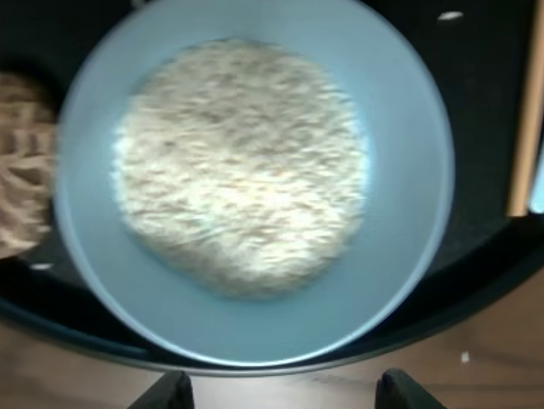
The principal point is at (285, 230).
Give the coordinates of the light-blue cup relative to where the fingertips meet when the gripper is closed, in centimeters, camera axes x right, y down, z forward.
(3.0, -8.8, 5.2)
